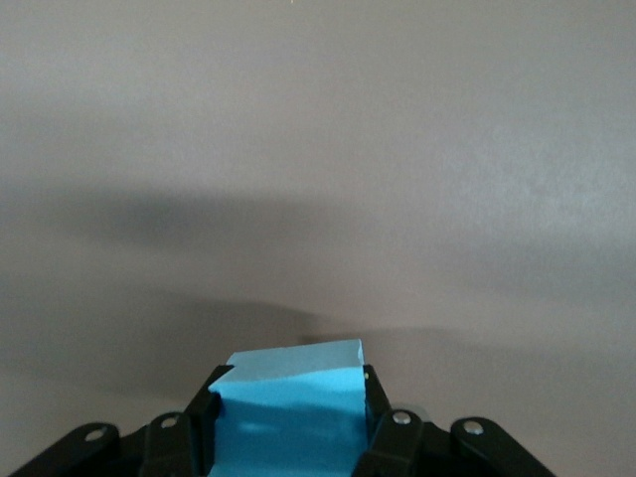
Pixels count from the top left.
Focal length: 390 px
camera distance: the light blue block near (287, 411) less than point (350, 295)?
Yep
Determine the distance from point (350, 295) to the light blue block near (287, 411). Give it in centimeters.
~10.3 cm
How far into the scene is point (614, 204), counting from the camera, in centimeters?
20.3 cm from the camera.
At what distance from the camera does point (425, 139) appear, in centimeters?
Maybe 21.1 cm.
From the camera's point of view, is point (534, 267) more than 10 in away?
Nope
